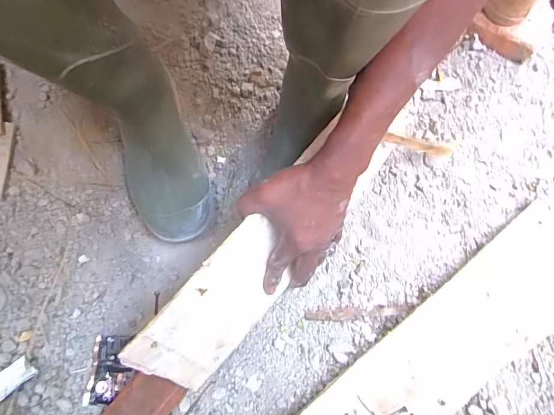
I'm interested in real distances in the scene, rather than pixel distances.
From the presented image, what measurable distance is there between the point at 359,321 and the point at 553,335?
0.246 meters

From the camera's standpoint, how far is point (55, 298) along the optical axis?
1.545 feet

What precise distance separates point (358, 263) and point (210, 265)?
21.8 cm

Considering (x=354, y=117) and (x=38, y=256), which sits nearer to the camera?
(x=354, y=117)

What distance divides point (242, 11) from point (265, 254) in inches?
15.71

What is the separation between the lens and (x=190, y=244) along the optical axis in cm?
49.7

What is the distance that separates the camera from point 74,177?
509mm

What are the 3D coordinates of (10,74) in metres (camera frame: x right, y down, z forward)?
(-0.399, -0.200, 0.541)

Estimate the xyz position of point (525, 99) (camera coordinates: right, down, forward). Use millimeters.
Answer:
(369, -160, 538)

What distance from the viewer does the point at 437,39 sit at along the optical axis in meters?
0.301

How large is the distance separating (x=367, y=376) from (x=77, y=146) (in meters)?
0.498

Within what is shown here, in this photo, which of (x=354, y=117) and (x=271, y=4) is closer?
(x=354, y=117)

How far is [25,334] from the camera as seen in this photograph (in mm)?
453

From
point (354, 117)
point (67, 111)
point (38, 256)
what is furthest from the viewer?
point (67, 111)

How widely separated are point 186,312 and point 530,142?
0.533 meters

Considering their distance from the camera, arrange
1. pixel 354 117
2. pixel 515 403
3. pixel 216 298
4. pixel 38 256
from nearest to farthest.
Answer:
pixel 354 117 → pixel 216 298 → pixel 515 403 → pixel 38 256

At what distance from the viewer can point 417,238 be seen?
0.499 m

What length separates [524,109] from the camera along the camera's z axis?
1.761ft

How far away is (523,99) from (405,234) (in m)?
0.275

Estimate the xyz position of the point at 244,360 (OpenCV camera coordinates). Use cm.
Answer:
(-4.1, 19.3, 45.7)

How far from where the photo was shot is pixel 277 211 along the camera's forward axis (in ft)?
1.183

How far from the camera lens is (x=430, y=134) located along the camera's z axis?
0.526 meters

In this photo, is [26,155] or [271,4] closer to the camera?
[26,155]
